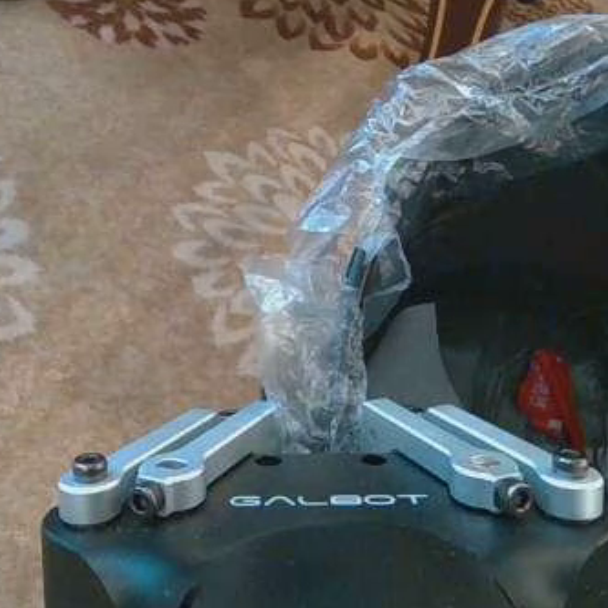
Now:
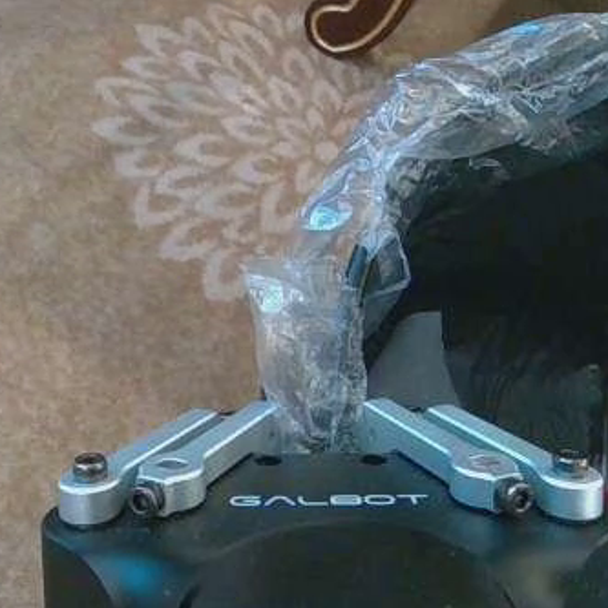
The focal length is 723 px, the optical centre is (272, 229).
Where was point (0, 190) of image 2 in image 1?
[95, 315]
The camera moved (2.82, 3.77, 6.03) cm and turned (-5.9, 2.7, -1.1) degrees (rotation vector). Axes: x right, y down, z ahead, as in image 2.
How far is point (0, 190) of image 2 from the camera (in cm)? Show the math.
Same point in image 1: (95, 315)
Lens distortion: small
Without the rotation = (95, 315) rotated by (5.9, -2.7, 1.1) degrees = (59, 237)
Parallax in x = 59 - 0 = 59 px
Pixels from centre = 59 - 272 = -213 px
Depth = (focal length * move right - pixels from centre * move ahead) / parallax = (723 * 2.82 - (-213) * 6.03) / 59 = (2038.86 - (-1284.39)) / 59 = 3323.25 / 59 = 56.3 cm
